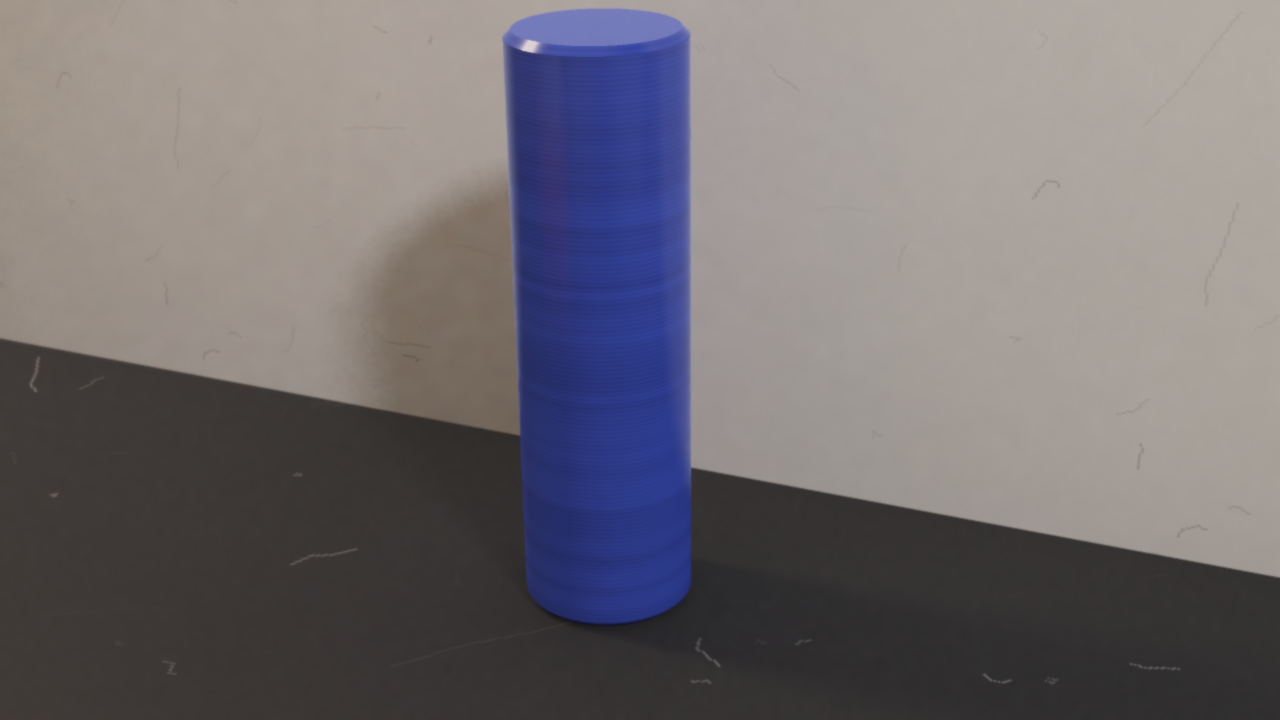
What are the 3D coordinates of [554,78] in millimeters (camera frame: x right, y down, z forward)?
(-11, -37, 223)

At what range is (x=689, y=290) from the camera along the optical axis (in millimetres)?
244

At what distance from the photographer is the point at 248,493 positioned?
297 millimetres

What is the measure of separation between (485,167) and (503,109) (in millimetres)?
12

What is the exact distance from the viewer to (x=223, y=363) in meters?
0.34

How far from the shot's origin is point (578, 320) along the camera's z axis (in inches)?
9.27

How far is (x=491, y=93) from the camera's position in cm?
29.2

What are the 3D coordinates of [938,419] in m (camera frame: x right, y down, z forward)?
(0.049, 0.010, 0.280)

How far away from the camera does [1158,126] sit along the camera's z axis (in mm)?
248

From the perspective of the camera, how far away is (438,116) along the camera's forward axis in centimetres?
29.8

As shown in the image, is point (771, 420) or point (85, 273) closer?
point (771, 420)

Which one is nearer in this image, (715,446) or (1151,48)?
(1151,48)

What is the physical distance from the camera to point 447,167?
0.30 metres

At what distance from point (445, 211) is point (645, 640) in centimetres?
9.3

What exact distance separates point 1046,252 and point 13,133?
0.672 feet

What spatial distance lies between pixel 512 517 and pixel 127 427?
0.08m

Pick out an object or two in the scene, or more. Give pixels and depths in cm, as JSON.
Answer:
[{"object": "cylinder", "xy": [602, 307], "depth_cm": 23.4}]

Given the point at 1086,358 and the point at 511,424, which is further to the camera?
the point at 511,424
